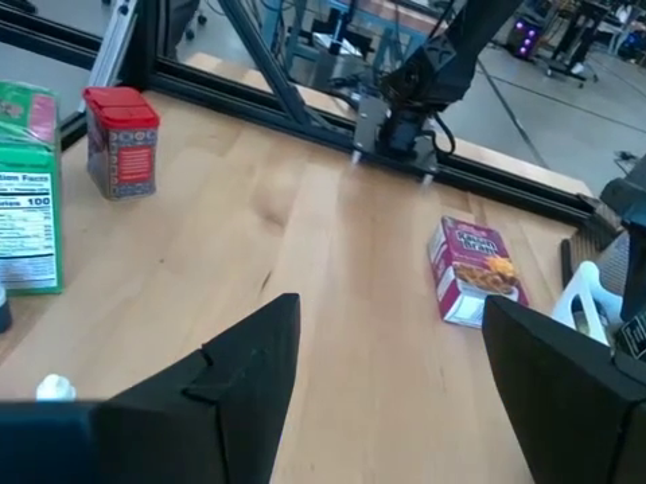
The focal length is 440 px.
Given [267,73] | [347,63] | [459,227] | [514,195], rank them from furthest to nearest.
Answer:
[347,63] → [514,195] → [267,73] → [459,227]

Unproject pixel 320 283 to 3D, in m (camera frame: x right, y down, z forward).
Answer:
(-0.001, 0.038, 0.409)

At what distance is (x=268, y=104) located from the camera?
63.0cm

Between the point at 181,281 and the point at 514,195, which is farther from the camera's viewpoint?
the point at 514,195

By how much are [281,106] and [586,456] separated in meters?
0.59

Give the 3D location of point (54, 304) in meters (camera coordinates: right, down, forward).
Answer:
(-0.189, 0.044, 0.323)

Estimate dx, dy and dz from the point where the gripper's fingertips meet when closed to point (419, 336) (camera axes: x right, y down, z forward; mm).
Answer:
(69, 68, 282)

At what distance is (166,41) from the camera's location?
2.026ft

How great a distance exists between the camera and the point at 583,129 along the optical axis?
159.80 inches

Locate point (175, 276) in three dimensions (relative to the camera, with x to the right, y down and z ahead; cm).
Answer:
(-12.1, 2.8, 37.2)

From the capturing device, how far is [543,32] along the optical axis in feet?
16.71

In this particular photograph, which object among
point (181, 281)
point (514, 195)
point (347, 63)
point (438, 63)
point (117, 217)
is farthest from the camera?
point (347, 63)

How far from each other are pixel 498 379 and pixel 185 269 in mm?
324

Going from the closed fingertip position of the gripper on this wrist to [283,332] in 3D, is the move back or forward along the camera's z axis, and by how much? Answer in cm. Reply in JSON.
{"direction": "back", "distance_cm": 2.1}

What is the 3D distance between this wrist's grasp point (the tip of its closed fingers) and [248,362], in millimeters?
49

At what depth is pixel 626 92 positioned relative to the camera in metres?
5.11

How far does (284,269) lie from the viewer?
16.18 inches

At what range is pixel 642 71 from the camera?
16.390 feet

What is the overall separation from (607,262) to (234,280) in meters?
0.41

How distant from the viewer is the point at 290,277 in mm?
405

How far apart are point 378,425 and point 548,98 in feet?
16.99

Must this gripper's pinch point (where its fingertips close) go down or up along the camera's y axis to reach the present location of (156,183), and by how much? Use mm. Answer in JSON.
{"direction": "up", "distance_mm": 78}

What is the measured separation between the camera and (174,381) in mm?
65

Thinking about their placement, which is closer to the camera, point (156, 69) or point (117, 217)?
point (117, 217)

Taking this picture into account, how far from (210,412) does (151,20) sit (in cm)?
60.8

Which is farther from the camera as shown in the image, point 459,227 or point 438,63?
point 438,63
